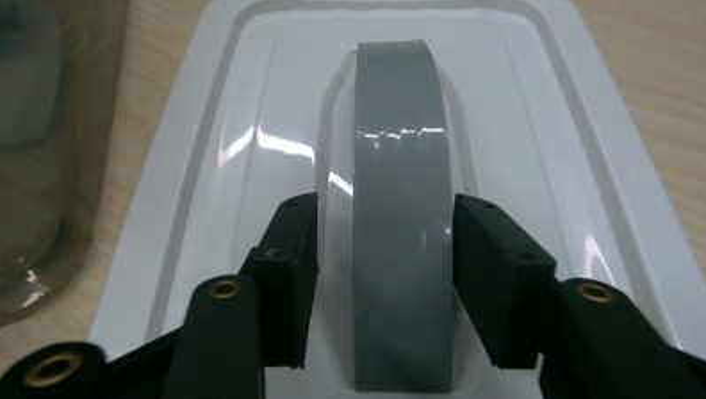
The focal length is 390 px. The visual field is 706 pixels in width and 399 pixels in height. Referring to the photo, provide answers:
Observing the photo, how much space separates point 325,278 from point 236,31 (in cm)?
12.6

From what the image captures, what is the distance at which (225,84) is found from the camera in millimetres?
155

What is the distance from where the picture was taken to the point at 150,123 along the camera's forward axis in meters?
0.155

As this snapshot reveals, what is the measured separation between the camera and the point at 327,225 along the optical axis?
0.107 meters

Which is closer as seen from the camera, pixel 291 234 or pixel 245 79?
pixel 291 234

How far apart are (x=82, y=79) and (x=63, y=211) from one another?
6.5 centimetres

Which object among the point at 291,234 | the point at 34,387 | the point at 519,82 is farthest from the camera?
the point at 519,82

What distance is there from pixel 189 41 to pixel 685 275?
0.207 metres

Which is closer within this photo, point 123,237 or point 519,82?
point 123,237

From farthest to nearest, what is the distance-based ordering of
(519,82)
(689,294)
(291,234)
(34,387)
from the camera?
(519,82)
(689,294)
(291,234)
(34,387)

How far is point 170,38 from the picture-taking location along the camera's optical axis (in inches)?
7.06

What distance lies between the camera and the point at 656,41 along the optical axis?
0.578ft

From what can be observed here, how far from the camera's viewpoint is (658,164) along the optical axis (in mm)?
144

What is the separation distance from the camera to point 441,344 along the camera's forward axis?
83 millimetres

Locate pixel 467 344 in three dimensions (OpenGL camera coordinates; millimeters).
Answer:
(26, -33, -89)

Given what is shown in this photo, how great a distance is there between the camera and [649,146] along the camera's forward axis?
14.8cm

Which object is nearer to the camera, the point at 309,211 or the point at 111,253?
the point at 309,211

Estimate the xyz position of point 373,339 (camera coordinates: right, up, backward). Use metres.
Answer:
(0.004, -0.030, -0.083)

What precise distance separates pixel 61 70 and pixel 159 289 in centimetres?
12.3

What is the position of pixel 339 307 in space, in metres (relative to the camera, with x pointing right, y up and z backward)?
(-0.003, -0.026, -0.094)

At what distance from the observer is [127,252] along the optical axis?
0.117 metres

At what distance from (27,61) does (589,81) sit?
239mm

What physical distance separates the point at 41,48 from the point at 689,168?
0.274 meters
